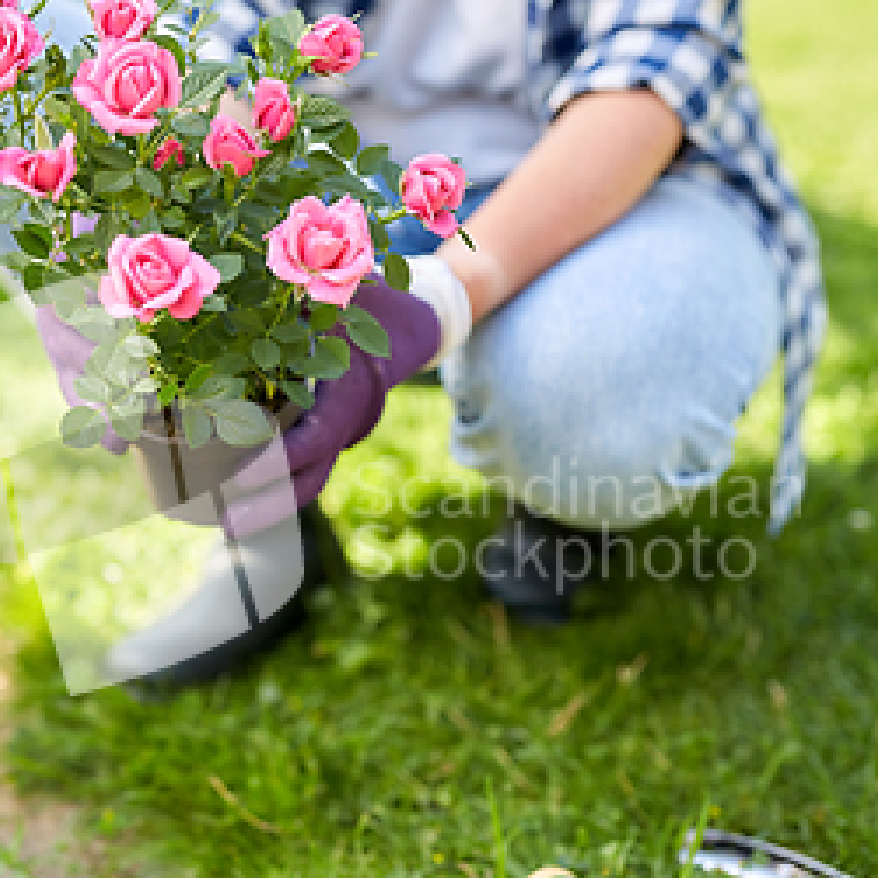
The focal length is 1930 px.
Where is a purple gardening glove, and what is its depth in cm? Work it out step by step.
Position in the image: (337, 414)
Endpoints: (239, 533), (425, 302)
Size in pixels = sqrt((425 - 239)^2 + (533 - 302)^2) = 297 px
Physical size ≈ 16.5 cm
Depth = focal length * physical size / size in pixels = 1930 * 16.5 / 297 = 107.2 cm
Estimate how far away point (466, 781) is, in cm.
126.5
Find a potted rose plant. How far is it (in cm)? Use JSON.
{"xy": [180, 208], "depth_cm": 96.2}
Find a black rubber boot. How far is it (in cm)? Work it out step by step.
Position in the image: (229, 610)
Endpoints: (131, 687), (334, 533)
Size in pixels = sqrt((334 - 131)^2 + (687 - 533)^2) = 255 px
Physical size ≈ 18.2 cm
Depth = focal length * physical size / size in pixels = 1930 * 18.2 / 255 = 137.7 cm
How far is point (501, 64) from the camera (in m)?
1.322
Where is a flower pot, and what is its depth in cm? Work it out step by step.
Position in the image: (194, 466)
Endpoints: (145, 484), (299, 418)
Size in pixels = sqrt((299 - 145)^2 + (484 - 418)^2) = 168 px
Physical size ≈ 9.2 cm
Depth = focal length * physical size / size in pixels = 1930 * 9.2 / 168 = 105.7 cm
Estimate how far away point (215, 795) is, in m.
1.247
